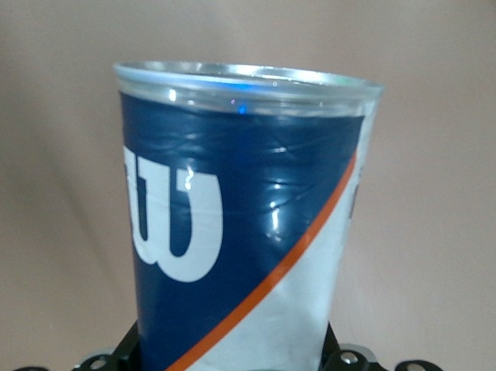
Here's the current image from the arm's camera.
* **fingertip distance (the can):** 10.4 cm
